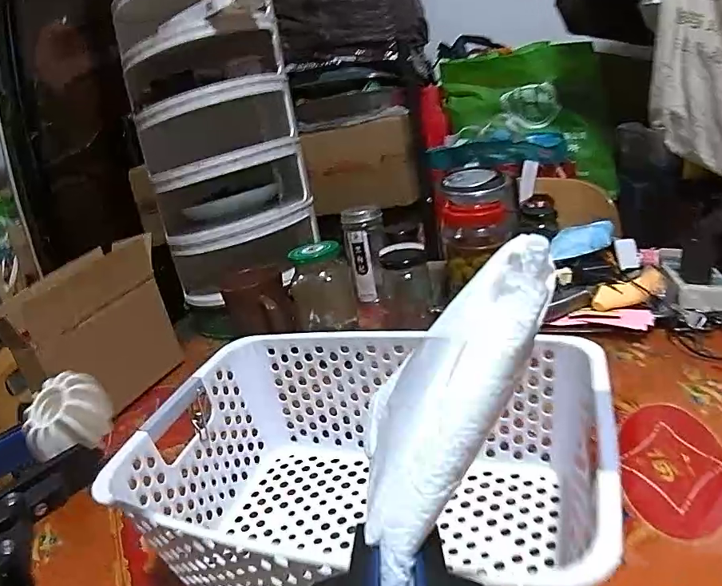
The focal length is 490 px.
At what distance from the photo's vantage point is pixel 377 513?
0.361 ft

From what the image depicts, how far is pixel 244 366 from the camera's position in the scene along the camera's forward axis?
16.50 inches

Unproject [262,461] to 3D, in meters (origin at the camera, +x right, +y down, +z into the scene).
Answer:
(-0.094, 0.154, 0.430)

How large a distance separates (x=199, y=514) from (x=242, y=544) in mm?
169

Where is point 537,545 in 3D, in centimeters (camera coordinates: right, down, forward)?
(12.3, 17.0, 28.9)

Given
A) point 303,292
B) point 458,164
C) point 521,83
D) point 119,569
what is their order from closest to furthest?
1. point 119,569
2. point 303,292
3. point 521,83
4. point 458,164

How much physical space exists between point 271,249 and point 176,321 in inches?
11.00

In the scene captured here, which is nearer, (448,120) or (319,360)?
(319,360)

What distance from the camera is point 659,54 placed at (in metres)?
0.636

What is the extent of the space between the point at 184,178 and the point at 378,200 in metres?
0.525

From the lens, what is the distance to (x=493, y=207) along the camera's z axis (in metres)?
0.624

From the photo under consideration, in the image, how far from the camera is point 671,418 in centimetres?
39.4

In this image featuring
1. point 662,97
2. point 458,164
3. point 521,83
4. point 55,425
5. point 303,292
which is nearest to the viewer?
point 55,425

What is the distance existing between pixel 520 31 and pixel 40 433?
1429mm

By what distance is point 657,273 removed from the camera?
599 millimetres

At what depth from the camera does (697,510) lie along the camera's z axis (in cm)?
28.9

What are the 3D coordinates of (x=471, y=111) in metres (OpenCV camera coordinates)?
(0.246, -0.436, 1.080)

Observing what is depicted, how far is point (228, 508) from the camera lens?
0.377 m

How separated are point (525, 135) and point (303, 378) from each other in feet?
2.708

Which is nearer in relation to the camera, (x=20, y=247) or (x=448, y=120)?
(x=448, y=120)

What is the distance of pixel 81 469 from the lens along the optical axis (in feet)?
0.565

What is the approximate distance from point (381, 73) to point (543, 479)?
90.0 centimetres

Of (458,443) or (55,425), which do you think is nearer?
(458,443)
